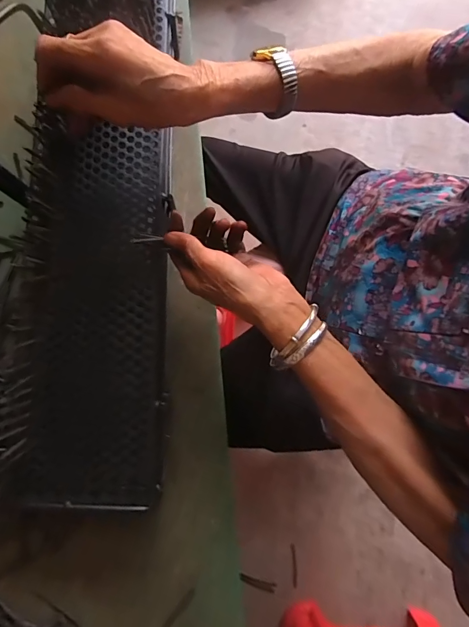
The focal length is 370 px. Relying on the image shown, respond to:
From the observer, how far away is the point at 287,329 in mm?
314

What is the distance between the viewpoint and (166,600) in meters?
0.44

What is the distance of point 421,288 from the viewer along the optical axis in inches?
13.05

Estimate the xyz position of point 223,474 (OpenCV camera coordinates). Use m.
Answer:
(-0.015, 0.177, 0.453)

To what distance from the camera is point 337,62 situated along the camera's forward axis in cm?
31.2

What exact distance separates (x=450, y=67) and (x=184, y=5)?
1.249 ft

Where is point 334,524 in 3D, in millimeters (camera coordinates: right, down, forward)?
(256, 541, 1091)

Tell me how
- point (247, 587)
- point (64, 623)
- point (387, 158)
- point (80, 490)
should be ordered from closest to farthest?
point (80, 490) < point (64, 623) < point (247, 587) < point (387, 158)

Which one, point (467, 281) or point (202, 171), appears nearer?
point (467, 281)

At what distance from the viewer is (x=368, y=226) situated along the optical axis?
431 millimetres

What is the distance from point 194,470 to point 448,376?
0.29 meters

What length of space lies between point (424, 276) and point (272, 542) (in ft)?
3.10

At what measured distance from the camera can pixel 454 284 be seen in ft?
0.99

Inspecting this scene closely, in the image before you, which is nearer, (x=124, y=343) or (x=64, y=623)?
(x=124, y=343)

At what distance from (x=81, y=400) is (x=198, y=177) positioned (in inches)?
11.59

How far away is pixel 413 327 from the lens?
13.04 inches

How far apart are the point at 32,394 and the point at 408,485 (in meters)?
0.34

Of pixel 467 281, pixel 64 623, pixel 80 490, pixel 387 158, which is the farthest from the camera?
pixel 387 158

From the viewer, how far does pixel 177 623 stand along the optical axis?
44.2 cm

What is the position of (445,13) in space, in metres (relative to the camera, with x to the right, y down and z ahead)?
(0.728, -1.040, 1.207)

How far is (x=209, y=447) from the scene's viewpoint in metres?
0.45

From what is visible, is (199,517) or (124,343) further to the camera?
(199,517)

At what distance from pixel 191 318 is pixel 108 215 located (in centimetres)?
15.8
